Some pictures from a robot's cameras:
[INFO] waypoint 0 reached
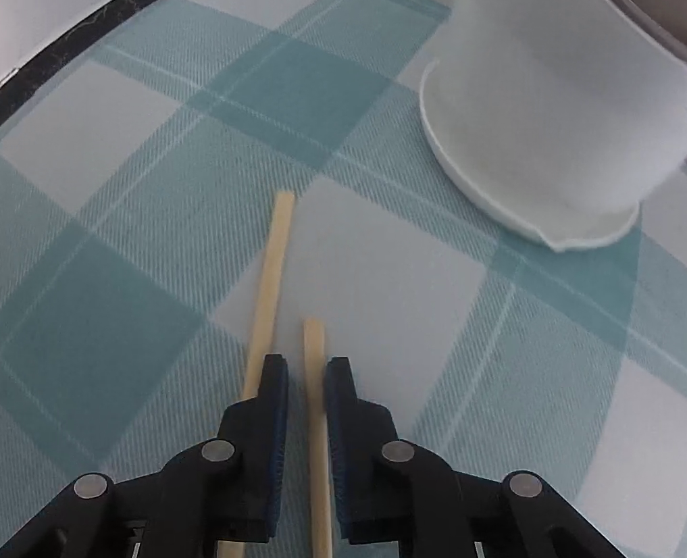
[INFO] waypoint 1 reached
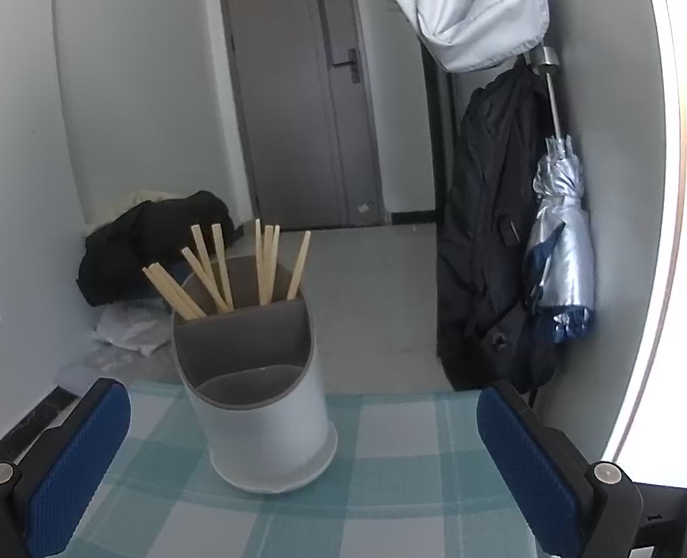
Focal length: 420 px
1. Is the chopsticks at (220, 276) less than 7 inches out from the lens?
no
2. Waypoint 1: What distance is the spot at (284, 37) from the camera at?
around 86.2 inches
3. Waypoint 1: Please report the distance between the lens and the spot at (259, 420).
around 10.9 inches
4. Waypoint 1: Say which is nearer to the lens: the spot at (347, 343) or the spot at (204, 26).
the spot at (347, 343)
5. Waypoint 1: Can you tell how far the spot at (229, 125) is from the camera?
around 94.6 inches
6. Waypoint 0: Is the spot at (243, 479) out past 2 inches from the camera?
yes
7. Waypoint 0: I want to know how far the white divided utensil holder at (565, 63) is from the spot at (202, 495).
around 5.0 inches
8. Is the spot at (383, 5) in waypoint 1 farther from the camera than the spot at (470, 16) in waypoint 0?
yes
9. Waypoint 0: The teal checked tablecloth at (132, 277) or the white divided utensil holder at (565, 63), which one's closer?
the white divided utensil holder
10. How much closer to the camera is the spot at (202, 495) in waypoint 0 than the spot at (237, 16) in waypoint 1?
82.5 inches
